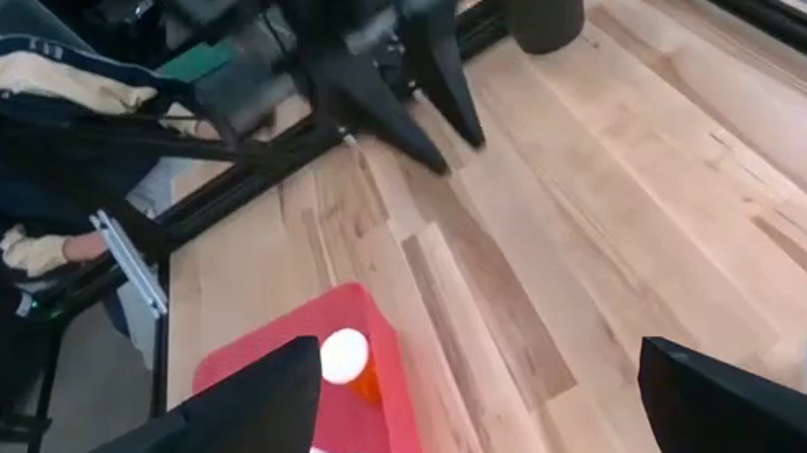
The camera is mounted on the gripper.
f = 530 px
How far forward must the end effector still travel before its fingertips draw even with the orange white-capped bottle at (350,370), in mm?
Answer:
Around 267 mm forward.
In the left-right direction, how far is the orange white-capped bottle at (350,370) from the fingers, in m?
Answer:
For the orange white-capped bottle at (350,370): 0.079 m left.
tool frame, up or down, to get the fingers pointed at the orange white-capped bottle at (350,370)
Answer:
For pointing at the orange white-capped bottle at (350,370), the required vertical shift in the tool frame is down.
